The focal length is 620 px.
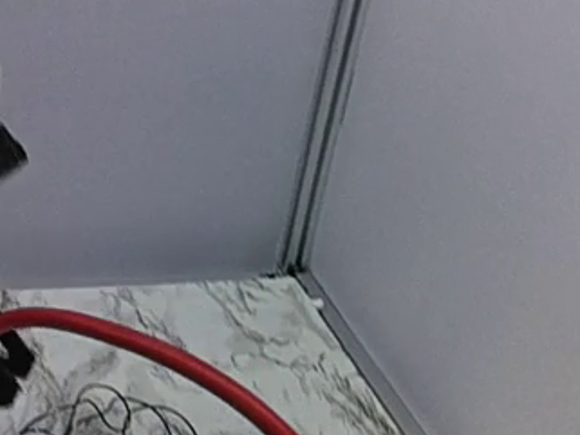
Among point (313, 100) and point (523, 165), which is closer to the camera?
point (523, 165)

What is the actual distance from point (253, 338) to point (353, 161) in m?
0.233

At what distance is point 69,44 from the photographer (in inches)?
24.17

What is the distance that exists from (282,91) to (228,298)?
253 mm

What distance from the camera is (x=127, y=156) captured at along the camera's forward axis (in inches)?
27.57

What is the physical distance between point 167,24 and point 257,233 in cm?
30.3

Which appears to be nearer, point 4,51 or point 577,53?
point 577,53

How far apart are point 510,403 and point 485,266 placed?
0.119 meters

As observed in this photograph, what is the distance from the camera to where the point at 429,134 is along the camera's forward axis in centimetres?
58.6

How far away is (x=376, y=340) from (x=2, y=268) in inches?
17.76

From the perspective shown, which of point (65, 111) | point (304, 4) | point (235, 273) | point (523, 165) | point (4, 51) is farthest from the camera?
point (235, 273)

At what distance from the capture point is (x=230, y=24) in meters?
0.672

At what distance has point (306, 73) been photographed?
0.735m

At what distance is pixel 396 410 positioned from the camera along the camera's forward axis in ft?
1.955

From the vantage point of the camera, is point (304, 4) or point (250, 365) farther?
point (304, 4)

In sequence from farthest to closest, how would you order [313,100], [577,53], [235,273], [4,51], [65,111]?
1. [235,273]
2. [313,100]
3. [65,111]
4. [4,51]
5. [577,53]

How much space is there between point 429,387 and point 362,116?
1.023 ft

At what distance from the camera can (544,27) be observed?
443 millimetres

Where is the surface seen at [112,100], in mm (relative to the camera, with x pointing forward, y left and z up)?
(663, 197, 129)

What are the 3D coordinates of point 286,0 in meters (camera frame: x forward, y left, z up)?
(0.683, 0.007, 0.247)

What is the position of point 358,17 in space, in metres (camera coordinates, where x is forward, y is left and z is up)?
(0.700, -0.078, 0.235)

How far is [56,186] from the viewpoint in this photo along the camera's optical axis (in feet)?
2.241

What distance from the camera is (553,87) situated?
0.436 m
